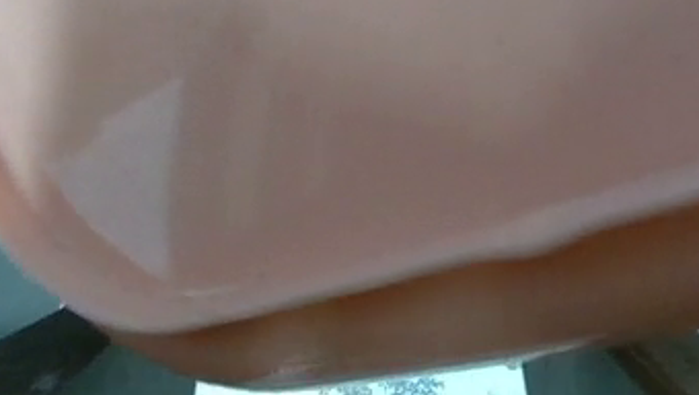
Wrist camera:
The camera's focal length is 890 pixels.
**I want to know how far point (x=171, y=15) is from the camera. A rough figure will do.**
8 centimetres

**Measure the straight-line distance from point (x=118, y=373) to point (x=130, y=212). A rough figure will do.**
2 centimetres

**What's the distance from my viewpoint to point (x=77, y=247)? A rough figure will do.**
9 centimetres

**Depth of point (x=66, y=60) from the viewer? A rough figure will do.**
9 centimetres

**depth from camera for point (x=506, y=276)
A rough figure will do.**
7 centimetres

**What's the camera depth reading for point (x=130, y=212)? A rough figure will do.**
9 centimetres

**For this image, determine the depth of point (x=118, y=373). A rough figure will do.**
10 centimetres

